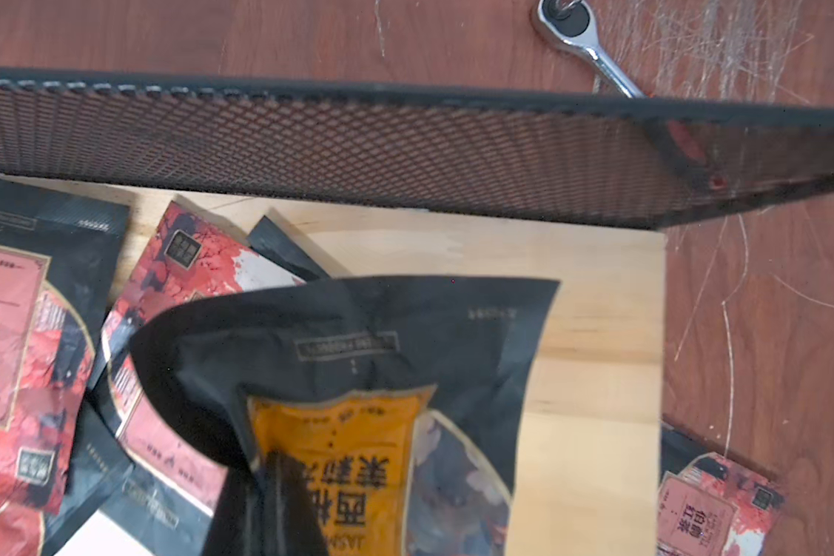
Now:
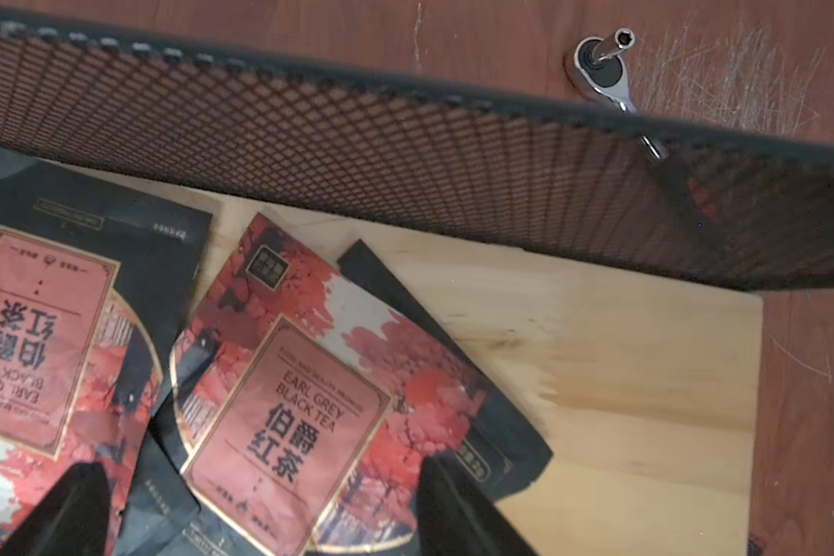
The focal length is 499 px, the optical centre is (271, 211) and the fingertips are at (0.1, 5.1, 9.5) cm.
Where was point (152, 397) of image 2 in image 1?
[86, 371]
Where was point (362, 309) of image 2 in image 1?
[269, 279]
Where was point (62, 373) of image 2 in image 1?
[7, 357]
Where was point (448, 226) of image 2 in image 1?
[360, 196]
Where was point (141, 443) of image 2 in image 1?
[78, 412]
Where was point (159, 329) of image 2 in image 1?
[90, 312]
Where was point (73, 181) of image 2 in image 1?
[8, 190]
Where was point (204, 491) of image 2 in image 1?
[137, 450]
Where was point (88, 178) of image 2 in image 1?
[21, 186]
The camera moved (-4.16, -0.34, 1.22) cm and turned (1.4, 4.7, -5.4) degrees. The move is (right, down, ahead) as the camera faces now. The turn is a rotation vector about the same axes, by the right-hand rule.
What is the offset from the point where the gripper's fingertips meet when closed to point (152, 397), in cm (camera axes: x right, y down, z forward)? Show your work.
Same point in image 1: (86, 371)
Lens distortion: small
Without the rotation = (86, 371) rotated by (-1.4, -4.7, 5.4) degrees = (20, 370)
Parallax in x = 20 - 152 = -132 px
Pixels from centre = 20 - 271 = -251 px
Depth = (focal length · move right - pixels from centre · move ahead) / parallax = (499 · (-4.16) - (-251) · 1.22) / (-132) = (-2075.84 - (-306.22)) / (-132) = -1769.62 / (-132) = 13.4 cm
Right of the camera ≈ -3.2 cm
Down from the camera ≈ 4.6 cm
From the fingertips = (right, down, depth) - fingertips = (-3.2, 4.6, 13.4) - (0.1, 5.1, 9.5) = (-3.3, -0.5, 3.9) cm
Between the fingers? no
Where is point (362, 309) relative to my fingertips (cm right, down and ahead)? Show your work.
Same point in image 1: (269, 279)
Lens distortion: small
Without the rotation = (269, 279) rotated by (-1.4, -4.7, 5.4) degrees = (221, 289)
Parallax in x = 221 - 362 = -141 px
Pixels from centre = 221 - 271 = -50 px
Depth = (focal length · move right - pixels from centre · move ahead) / parallax = (499 · (-4.16) - (-50) · 1.22) / (-141) = (-2075.84 - (-61)) / (-141) = -2014.84 / (-141) = 14.3 cm
Right of the camera ≈ 2.6 cm
Down from the camera ≈ 2.6 cm
From the fingertips = (right, down, depth) - fingertips = (2.6, 2.6, 14.3) - (0.1, 5.1, 9.5) = (2.5, -2.5, 4.8) cm
Between the fingers? no
